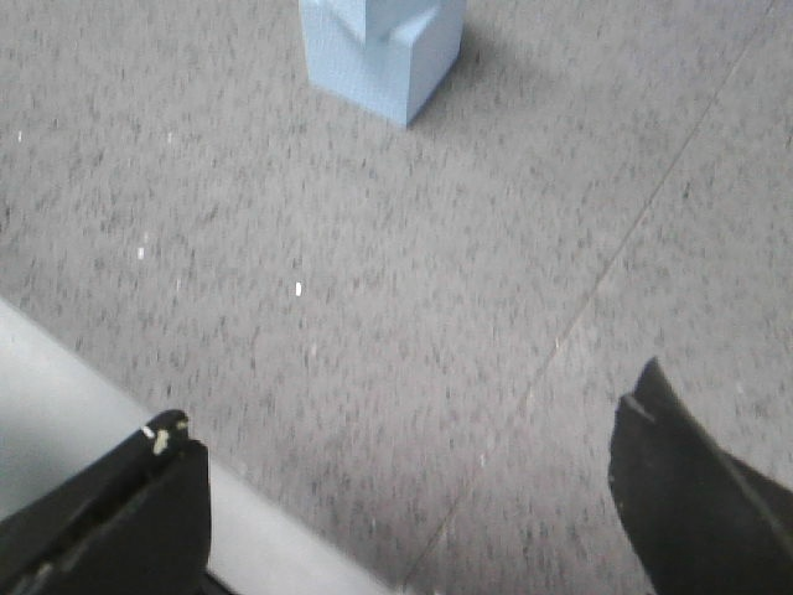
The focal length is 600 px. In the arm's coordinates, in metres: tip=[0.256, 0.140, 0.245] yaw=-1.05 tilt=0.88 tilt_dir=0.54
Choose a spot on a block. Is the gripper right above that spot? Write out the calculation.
Block: pixel (389, 73)
Going straight down, the gripper lands at: (413, 537)
Gap right in the picture: about -0.004 m
Gap up in the picture: about 0.196 m
Picture right, in the arm's axes = (cos(yaw), sin(yaw)) = (cos(-1.05), sin(-1.05)) = (0.498, -0.867)
Picture up, in the arm's axes = (-sin(yaw), cos(yaw)) = (0.867, 0.498)
Move = gap right * picture right + gap up * picture up = -0.004 * (0.498, -0.867) + 0.196 * (0.867, 0.498) = (0.168, 0.101) m
Goal = tip + move = (0.256, 0.140) + (0.168, 0.101) = (0.424, 0.241) m
Distance to move = sqrt(0.168^2 + 0.101^2) = 0.196 m
Lined up (within 0.02 m)? 0.196 >= 0.02, so no
